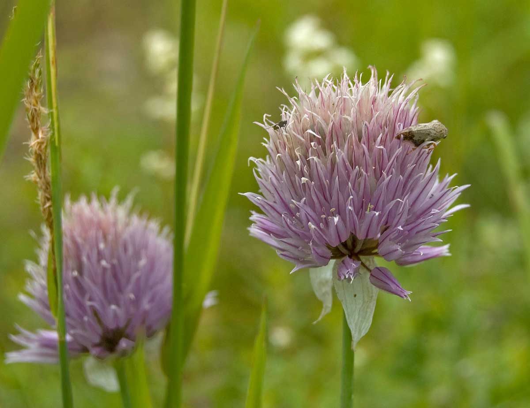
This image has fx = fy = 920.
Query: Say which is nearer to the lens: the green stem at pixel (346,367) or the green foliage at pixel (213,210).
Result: The green stem.
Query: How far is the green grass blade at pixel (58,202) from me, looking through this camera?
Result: About 141 millimeters.
